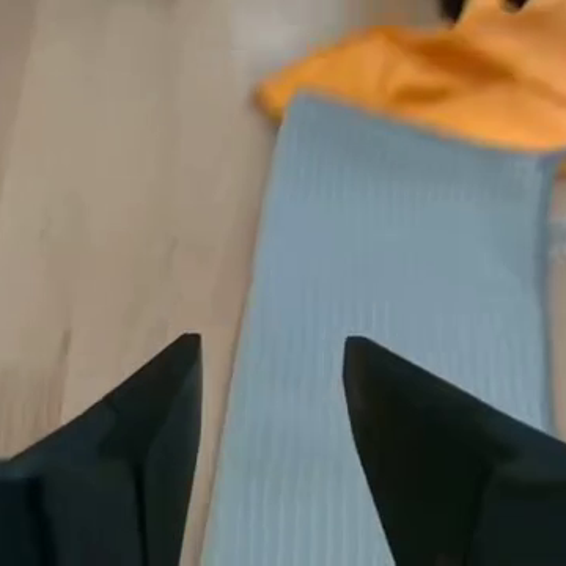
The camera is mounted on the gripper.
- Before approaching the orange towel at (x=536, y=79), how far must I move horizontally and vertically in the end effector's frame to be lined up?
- right: 20.7 centimetres / up: 6.4 centimetres
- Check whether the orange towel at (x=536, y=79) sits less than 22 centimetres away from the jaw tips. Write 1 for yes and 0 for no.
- 0
